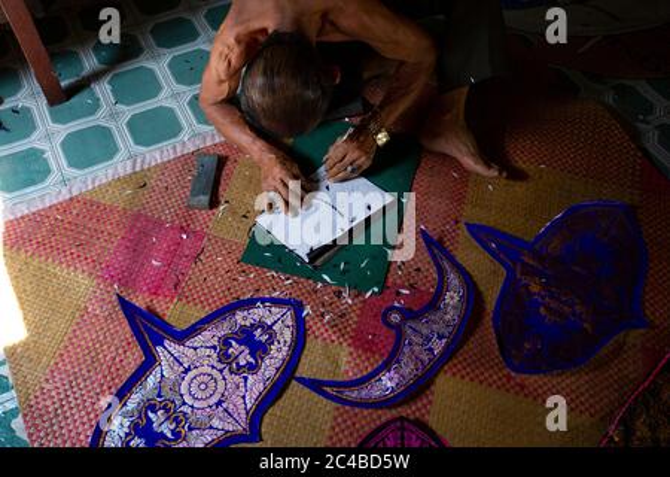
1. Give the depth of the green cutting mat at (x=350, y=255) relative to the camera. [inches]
77.4 in
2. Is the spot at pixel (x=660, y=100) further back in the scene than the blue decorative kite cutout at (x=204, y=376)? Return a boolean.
true
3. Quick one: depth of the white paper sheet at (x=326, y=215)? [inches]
77.5 in
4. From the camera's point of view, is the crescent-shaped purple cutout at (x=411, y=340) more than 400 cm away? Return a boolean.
false
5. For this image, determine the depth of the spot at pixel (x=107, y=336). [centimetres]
187.4 cm
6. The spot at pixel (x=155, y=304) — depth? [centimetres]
191.2 cm
